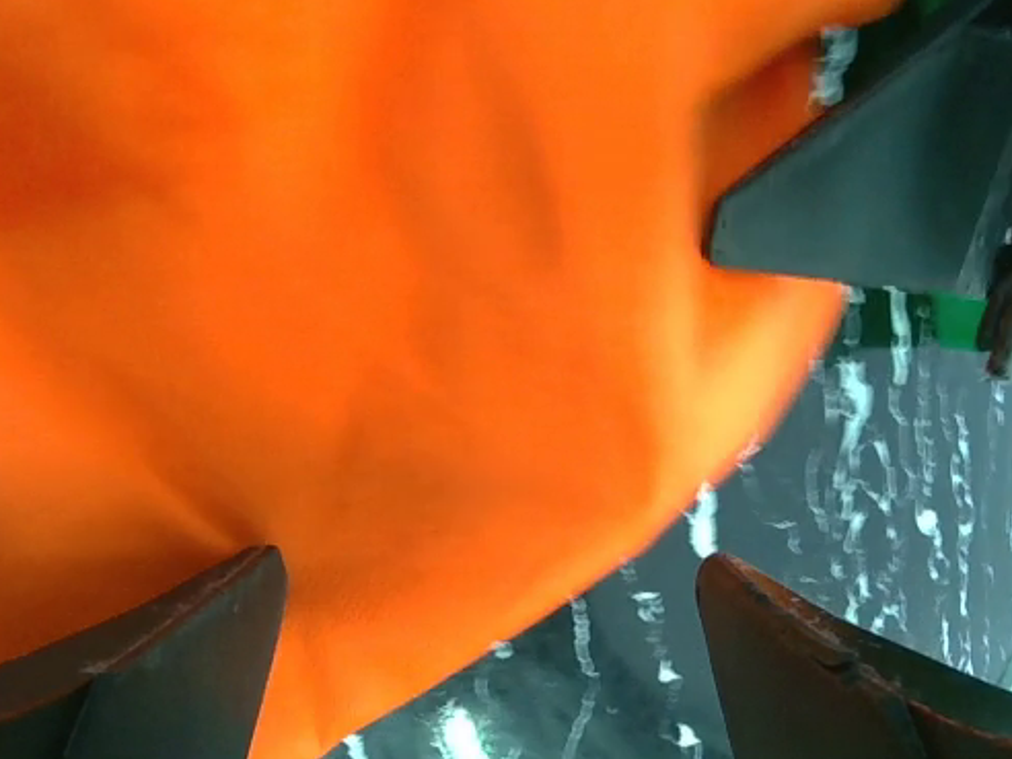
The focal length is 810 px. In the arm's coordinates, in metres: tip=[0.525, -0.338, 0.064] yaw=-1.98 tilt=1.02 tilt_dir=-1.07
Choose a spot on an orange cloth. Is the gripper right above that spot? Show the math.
Orange cloth: pixel (301, 258)
Going straight down, the gripper lands at: (453, 560)
Gap right in the image ≈ -0.032 m
Gap up in the image ≈ 0.055 m
Image right, in the arm's axes = (cos(yaw), sin(yaw)) = (cos(-1.98), sin(-1.98)) = (-0.398, -0.917)
Image up, in the arm's axes = (-sin(yaw), cos(yaw)) = (0.917, -0.398)
Move = gap right × image right + gap up × image up = -0.032 × (-0.398, -0.917) + 0.055 × (0.917, -0.398) = (0.063, 0.007) m
New position = tip + move = (0.525, -0.338) + (0.063, 0.007) = (0.588, -0.331) m
Distance to move = √(0.063² + 0.007²) = 0.063 m
Lined up (within 0.02 m)? 0.063 ≥ 0.02, so no
